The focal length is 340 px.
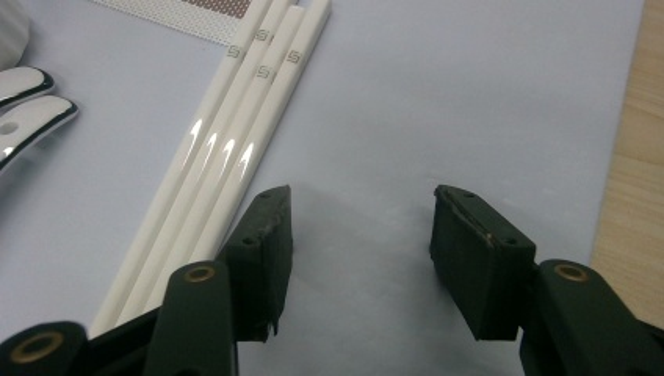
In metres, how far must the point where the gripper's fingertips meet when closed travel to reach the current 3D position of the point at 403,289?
0.029

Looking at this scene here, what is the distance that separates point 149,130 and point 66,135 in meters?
0.031

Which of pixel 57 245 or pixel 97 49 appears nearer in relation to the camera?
pixel 57 245

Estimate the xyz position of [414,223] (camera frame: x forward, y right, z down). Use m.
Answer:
(0.111, 0.027, 0.011)

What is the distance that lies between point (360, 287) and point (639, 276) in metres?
0.100

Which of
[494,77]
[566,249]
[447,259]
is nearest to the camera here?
[447,259]

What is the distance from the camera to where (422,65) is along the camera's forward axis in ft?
0.432

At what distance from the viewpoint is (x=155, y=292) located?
4.05 inches

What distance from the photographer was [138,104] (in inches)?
5.08

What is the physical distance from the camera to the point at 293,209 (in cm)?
11.4

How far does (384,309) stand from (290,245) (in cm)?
3.5

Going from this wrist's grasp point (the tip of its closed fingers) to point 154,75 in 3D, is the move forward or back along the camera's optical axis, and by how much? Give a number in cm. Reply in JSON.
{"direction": "forward", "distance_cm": 2.1}

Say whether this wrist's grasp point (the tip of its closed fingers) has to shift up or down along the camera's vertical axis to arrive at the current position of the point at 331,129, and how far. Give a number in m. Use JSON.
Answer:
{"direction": "up", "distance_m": 0.028}

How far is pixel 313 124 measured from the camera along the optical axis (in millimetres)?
124

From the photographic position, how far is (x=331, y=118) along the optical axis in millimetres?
125

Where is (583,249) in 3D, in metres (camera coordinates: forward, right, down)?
(0.106, 0.079, 0.019)

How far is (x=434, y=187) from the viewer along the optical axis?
0.115 metres

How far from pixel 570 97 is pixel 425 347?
0.341 feet

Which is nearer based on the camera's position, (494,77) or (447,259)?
(447,259)

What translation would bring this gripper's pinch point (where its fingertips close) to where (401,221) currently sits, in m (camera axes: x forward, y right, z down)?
(-0.001, 0.014, 0.004)

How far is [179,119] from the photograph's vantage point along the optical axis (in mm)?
126

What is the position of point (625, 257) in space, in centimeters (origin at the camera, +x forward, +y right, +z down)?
(12.1, 10.5, 2.5)

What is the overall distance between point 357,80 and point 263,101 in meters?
0.037

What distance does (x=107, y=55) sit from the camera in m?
0.137

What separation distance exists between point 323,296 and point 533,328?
0.188 ft

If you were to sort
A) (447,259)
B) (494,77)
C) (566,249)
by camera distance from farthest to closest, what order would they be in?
(494,77)
(566,249)
(447,259)
